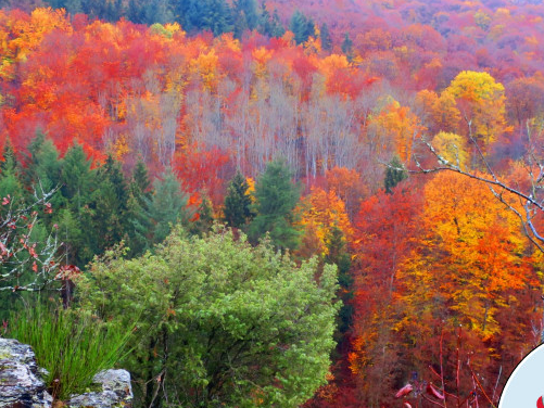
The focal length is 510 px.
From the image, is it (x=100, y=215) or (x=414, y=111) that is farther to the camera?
(x=414, y=111)

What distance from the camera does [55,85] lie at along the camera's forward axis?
4974 centimetres

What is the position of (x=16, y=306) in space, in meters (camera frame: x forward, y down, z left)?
(4.95, 1.01, 2.52)

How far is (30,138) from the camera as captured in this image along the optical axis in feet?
122

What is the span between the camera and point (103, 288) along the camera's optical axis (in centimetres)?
1140

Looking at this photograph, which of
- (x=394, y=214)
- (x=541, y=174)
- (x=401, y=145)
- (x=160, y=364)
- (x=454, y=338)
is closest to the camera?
(x=541, y=174)

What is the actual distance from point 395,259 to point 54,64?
4295 cm

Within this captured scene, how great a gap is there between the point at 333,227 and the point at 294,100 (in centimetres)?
2371

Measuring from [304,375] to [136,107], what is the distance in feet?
130

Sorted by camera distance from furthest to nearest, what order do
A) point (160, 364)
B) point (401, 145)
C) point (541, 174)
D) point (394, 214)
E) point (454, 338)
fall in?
1. point (401, 145)
2. point (394, 214)
3. point (454, 338)
4. point (160, 364)
5. point (541, 174)

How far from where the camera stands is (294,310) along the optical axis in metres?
10.9

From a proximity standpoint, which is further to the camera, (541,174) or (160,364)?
(160,364)

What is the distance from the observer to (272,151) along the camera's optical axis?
45.8 m

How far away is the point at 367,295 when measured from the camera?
72.6 feet

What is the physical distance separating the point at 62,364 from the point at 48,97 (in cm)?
4930

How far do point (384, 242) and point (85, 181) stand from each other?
17.3 meters

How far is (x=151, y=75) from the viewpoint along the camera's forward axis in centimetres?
5146

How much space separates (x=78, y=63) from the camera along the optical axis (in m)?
51.4

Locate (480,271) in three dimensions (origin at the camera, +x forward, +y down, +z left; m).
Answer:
(21.26, 2.84, -8.74)

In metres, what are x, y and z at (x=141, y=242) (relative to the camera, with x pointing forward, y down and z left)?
(24.81, 1.90, 6.41)

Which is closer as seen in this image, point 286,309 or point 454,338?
point 286,309

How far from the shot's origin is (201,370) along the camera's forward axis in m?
10.00

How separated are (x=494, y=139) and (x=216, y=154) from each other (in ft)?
83.7
